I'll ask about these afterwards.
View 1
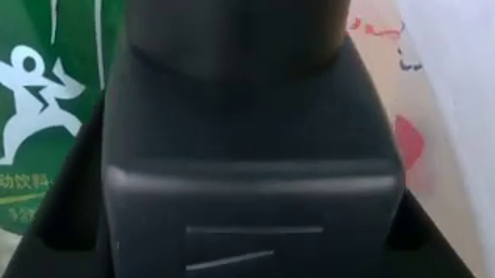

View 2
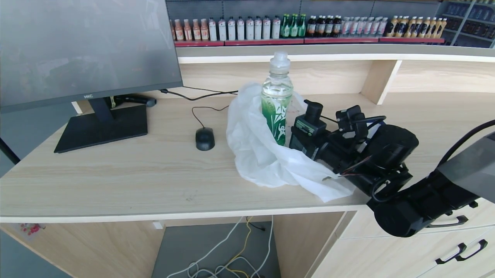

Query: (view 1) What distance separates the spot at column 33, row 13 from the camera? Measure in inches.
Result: 4.8
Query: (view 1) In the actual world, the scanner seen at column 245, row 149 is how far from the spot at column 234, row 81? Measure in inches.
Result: 0.5
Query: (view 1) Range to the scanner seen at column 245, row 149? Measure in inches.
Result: 2.4
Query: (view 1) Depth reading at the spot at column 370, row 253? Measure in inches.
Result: 2.7
